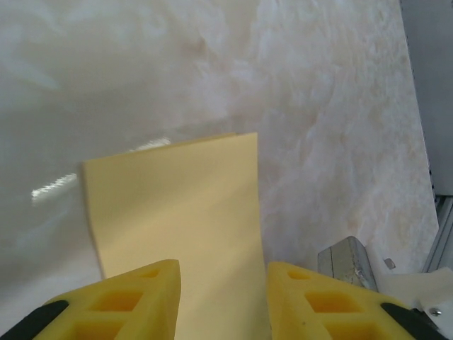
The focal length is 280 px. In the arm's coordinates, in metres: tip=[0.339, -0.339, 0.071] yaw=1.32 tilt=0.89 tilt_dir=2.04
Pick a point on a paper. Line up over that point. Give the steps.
Paper: at (181, 202)
Going straight down, the gripper lands at: (147, 250)
Offset right in the image ≈ 0.019 m
Offset up in the image ≈ 0.022 m
Image right, in the arm's axes = (cos(yaw), sin(yaw)) = (cos(1.32), sin(1.32)) = (0.248, 0.969)
Image up, in the arm's axes = (-sin(yaw), cos(yaw)) = (-0.969, 0.248)
Move = offset right · image right + offset up · image up = 0.019 · (0.248, 0.969) + 0.022 · (-0.969, 0.248) = (-0.017, 0.024) m
Target = tip + move = (0.339, -0.339) + (-0.017, 0.024) = (0.322, -0.315) m
Length of the move = √((-0.017)² + 0.024²) = 0.029 m
Lined up before the move (within 0.02 m)? 0.029 ≥ 0.02, so no
